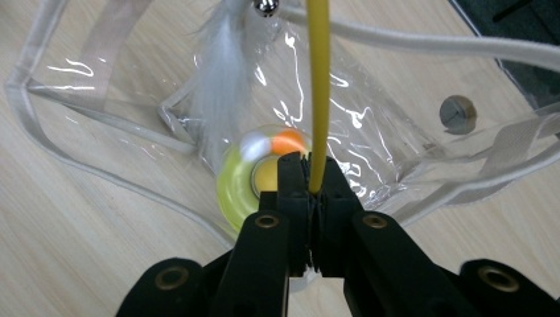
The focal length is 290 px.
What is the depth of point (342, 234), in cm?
8.1
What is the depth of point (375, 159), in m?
0.331
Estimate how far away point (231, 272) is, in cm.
5.6
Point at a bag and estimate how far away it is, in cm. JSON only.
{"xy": [377, 119], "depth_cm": 33.4}
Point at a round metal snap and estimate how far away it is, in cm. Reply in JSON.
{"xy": [457, 112], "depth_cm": 34.7}
